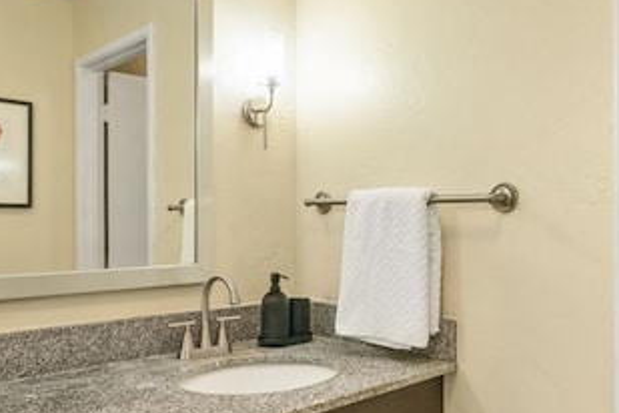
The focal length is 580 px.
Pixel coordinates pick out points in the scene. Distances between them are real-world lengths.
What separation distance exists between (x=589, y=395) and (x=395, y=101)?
34.4 inches

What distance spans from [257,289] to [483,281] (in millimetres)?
705

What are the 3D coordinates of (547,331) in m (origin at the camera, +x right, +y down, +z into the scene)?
(0.53, 0.28, 1.25)

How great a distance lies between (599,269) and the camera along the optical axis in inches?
45.9

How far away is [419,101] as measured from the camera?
1527 millimetres

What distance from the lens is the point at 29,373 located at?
4.31 ft

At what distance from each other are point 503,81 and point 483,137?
0.45ft

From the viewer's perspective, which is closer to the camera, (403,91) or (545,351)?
(545,351)

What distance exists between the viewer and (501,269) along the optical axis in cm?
134

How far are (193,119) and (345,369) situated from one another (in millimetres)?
816

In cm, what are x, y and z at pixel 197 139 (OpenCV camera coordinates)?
(-31, -19, 167)

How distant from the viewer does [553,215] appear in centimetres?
125

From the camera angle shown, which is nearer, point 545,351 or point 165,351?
point 545,351

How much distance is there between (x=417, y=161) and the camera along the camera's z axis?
5.02 ft

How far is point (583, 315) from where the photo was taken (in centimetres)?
119

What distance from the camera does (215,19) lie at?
1693mm

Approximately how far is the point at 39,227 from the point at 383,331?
857mm

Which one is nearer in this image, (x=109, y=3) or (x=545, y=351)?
(x=545, y=351)

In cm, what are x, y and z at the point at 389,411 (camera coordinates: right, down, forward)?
(19, 47, 130)

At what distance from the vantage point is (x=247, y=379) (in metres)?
1.48

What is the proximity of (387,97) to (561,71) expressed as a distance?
489mm
